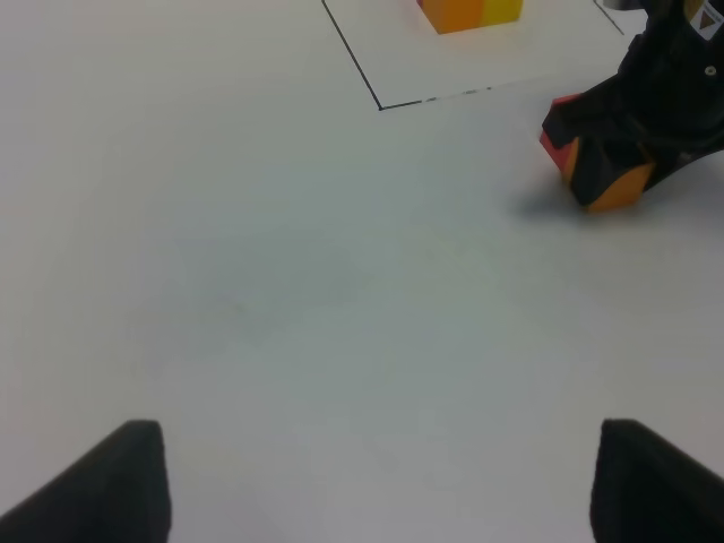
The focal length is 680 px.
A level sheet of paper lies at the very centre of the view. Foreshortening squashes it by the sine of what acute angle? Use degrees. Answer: Roughly 52 deg
